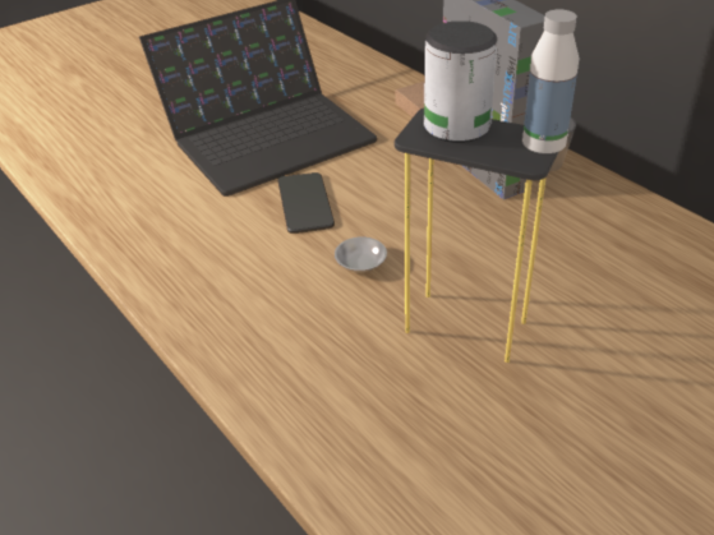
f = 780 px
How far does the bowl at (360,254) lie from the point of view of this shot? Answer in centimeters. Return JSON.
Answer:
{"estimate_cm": 116.5}
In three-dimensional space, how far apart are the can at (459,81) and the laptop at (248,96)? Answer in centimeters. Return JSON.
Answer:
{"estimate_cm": 74.8}
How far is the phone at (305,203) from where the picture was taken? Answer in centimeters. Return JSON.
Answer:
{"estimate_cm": 126.3}
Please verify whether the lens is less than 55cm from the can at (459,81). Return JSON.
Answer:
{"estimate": false}
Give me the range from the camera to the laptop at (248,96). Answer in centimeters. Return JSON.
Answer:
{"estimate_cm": 147.1}
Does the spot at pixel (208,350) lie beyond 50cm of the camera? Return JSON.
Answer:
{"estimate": true}
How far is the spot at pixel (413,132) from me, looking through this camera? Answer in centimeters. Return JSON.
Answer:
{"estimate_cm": 87.3}
